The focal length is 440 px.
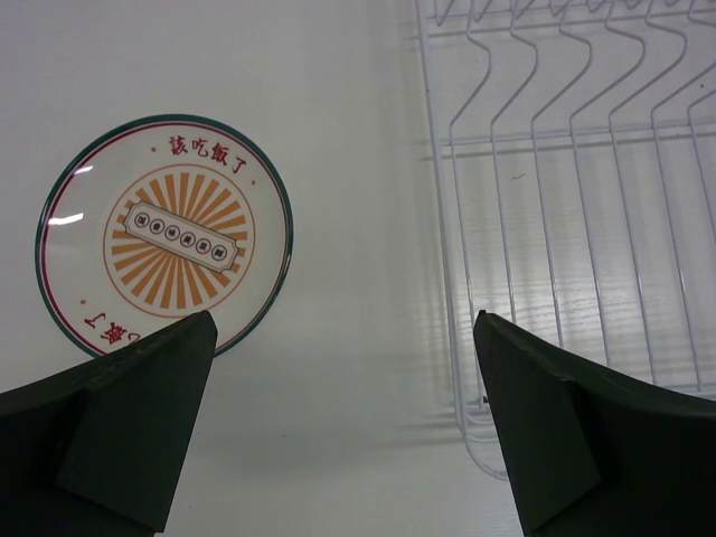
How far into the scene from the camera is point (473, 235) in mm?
341

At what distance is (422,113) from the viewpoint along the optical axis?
35.9 centimetres

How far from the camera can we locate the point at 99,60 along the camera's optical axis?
379 millimetres

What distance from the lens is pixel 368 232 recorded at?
13.57 inches

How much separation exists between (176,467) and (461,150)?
306mm

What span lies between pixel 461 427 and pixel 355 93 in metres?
0.277

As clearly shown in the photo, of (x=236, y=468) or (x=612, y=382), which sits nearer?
(x=612, y=382)

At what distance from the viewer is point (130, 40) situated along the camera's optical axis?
381 mm

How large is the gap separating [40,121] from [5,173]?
0.053 metres

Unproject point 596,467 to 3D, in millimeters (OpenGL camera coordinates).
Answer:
(41, -34, -75)

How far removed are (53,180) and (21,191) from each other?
2.8 cm

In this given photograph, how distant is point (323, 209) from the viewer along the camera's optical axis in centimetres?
34.9

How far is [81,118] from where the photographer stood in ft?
1.218

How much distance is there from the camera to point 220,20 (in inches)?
15.00

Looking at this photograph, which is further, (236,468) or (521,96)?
(521,96)

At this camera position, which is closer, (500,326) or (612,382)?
(612,382)

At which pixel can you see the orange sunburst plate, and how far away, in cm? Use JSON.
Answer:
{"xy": [167, 235], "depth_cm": 34.8}

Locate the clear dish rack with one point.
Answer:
(559, 213)

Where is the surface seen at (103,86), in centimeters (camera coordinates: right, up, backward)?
(-22.3, 15.8, -37.5)
